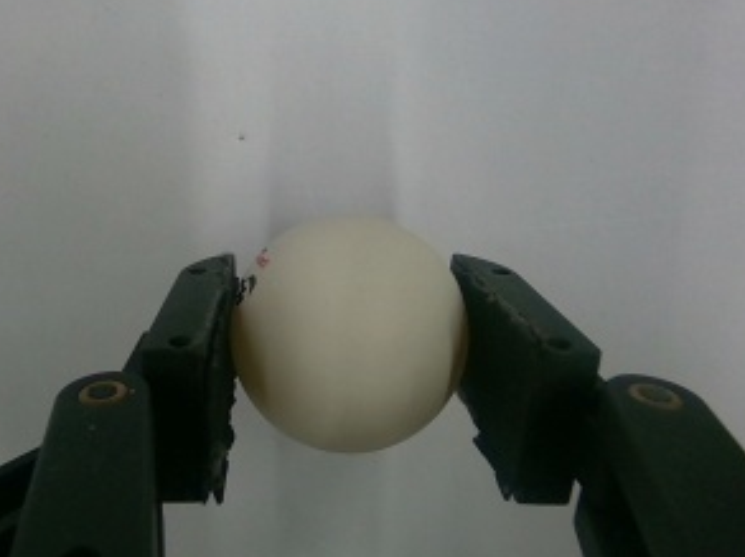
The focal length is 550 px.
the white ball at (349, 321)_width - 3 cm
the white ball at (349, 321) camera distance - 7 cm
